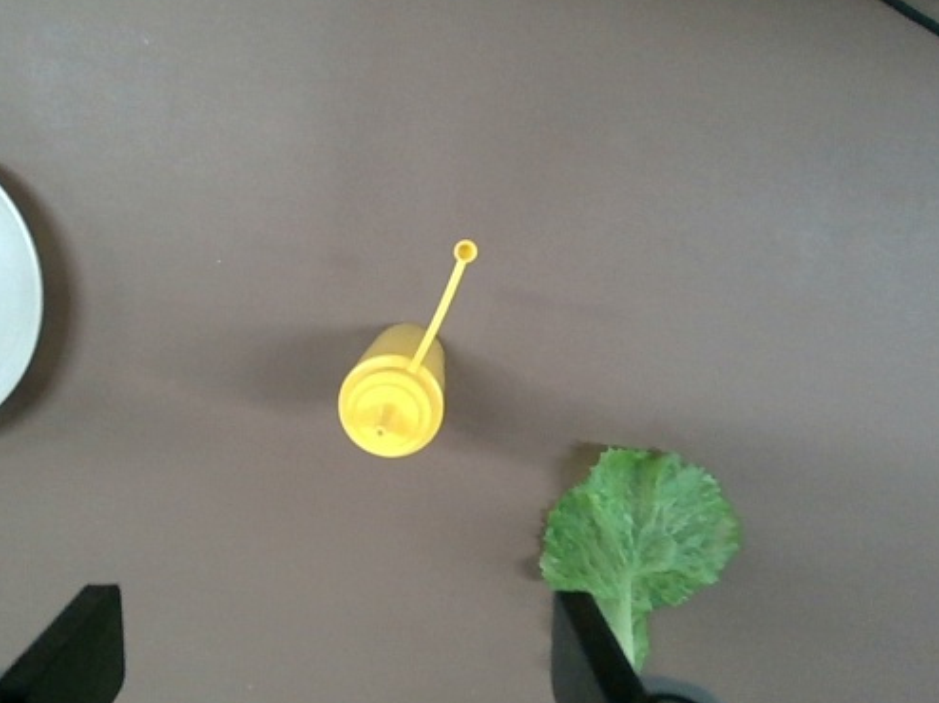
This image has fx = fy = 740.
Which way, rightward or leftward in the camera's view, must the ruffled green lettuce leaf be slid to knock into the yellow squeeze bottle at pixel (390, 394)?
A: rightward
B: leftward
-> B
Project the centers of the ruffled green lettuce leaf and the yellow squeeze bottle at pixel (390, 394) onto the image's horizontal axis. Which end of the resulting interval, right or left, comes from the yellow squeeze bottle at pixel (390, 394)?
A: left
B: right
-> A
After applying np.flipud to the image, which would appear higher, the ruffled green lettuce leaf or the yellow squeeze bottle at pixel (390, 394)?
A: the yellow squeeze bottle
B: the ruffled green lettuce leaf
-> B
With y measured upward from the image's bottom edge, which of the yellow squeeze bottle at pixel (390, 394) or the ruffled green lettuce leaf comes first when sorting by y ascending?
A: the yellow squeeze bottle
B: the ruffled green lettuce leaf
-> B
